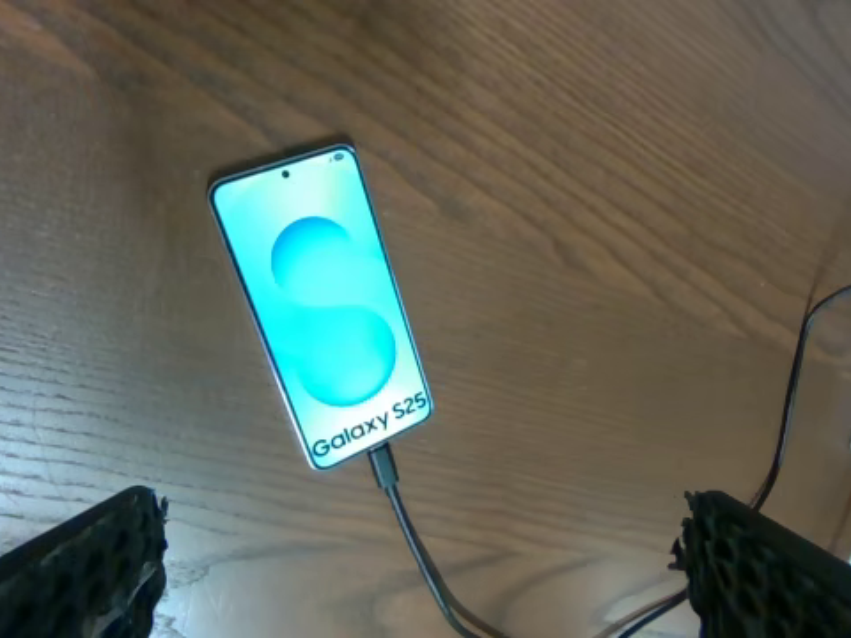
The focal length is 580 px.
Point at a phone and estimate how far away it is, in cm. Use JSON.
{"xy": [293, 210], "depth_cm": 25.6}
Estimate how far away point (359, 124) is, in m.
0.27
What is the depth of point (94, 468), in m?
0.24
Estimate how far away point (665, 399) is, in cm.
40.6
